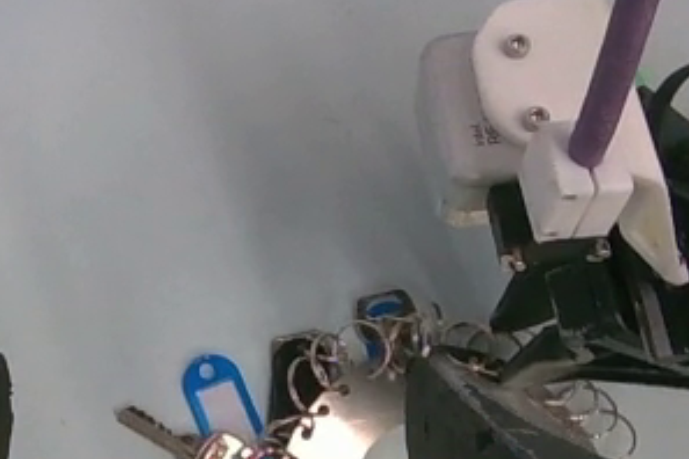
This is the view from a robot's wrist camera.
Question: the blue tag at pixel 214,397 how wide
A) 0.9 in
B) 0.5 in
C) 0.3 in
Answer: A

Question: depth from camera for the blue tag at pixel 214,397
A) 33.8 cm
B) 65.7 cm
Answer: A

